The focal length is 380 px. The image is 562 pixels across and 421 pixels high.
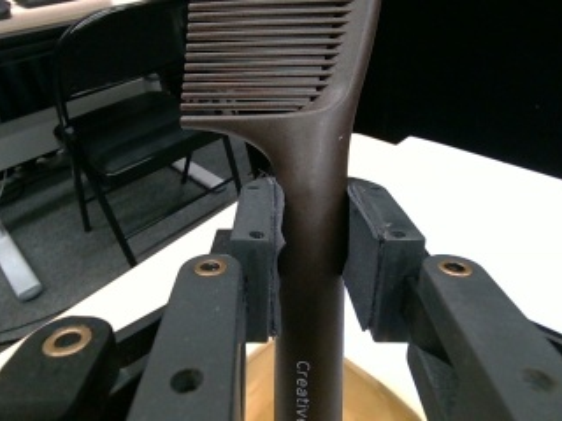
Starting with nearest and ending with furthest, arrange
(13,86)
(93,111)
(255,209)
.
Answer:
1. (255,209)
2. (93,111)
3. (13,86)

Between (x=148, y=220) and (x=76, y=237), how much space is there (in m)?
0.262

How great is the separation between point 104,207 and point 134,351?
1054 mm

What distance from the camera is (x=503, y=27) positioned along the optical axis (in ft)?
3.025

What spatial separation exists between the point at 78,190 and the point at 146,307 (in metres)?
1.066

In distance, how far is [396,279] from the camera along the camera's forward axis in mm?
80

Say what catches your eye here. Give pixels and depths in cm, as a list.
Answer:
- comb [311,158]: 9.7 cm

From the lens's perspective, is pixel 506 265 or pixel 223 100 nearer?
pixel 223 100

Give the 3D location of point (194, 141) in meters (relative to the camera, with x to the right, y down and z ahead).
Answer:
(-0.249, -0.199, 1.096)

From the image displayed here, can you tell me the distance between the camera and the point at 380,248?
78mm

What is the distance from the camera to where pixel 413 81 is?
1176 millimetres

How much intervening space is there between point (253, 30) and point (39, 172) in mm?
1943

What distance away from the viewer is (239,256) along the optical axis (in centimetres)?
7.8

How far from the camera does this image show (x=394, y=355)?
0.270m

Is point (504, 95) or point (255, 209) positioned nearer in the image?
point (255, 209)

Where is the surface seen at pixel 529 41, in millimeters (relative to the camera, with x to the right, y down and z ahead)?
(590, -403, 893)

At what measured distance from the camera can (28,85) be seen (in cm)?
137.4

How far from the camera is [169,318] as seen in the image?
2.38 inches
